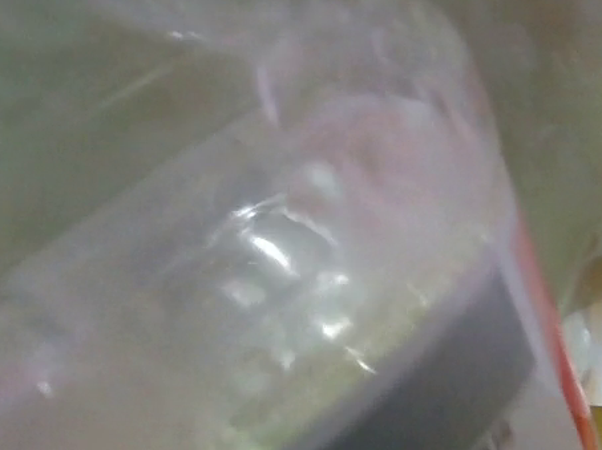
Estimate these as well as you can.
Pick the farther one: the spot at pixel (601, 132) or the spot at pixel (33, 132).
the spot at pixel (601, 132)
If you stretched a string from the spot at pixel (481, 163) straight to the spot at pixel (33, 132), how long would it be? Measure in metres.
0.074 meters
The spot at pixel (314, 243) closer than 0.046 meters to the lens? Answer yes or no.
no
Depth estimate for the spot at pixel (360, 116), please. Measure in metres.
0.086 meters
